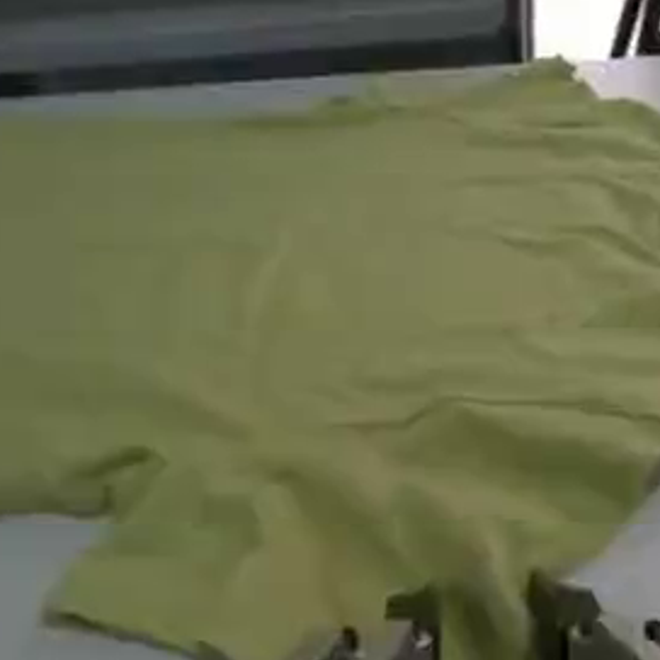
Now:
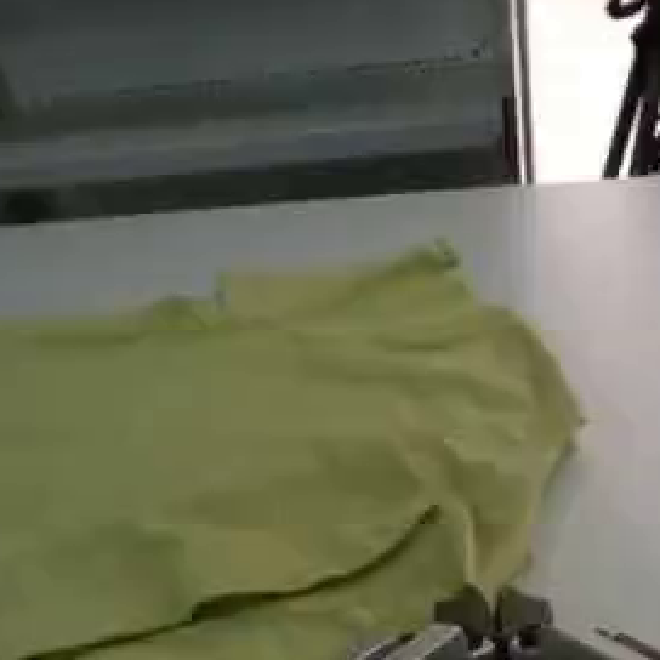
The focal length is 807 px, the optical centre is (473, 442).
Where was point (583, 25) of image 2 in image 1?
out of view
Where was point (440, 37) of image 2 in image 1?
out of view
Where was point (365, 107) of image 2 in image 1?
out of view
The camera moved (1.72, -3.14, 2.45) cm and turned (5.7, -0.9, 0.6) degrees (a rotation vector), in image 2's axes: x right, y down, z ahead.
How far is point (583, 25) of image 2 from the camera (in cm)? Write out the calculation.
In image 1: out of view, so can't triangulate
Depth by eye ≈ 132.7 cm
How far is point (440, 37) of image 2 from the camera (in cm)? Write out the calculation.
In image 1: out of view, so can't triangulate
Depth by eye ≈ 132.3 cm
